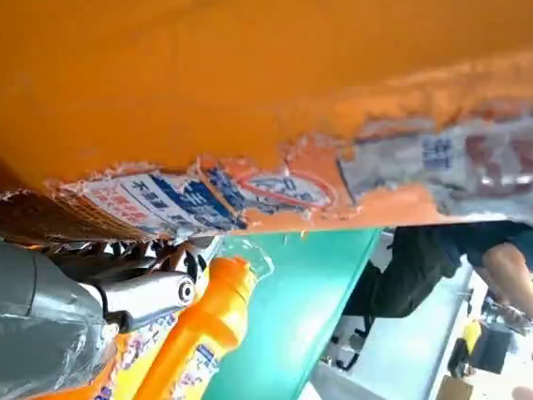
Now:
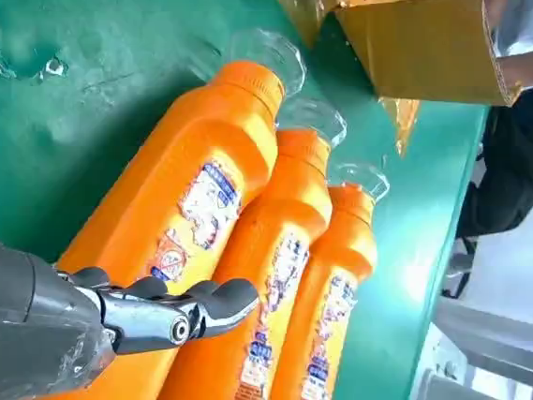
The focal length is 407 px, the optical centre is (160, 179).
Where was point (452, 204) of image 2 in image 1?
[342, 290]
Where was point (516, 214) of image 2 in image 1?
[409, 304]
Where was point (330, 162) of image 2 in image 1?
hidden
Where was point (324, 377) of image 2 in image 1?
out of view
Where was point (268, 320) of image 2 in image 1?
[117, 378]
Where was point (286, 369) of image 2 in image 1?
out of view
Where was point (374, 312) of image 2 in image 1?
[245, 377]
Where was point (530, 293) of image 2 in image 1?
[404, 378]
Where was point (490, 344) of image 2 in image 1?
out of view
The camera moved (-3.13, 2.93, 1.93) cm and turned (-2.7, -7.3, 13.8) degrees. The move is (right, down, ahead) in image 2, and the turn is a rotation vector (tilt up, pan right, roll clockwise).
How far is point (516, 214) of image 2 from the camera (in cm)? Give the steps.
In image 1: (409, 304)
Lens distortion: too large to triangulate
Depth by eye ≈ 150.2 cm
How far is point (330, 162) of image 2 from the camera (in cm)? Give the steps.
In image 1: hidden, so can't triangulate
Depth by eye ≈ 42.2 cm
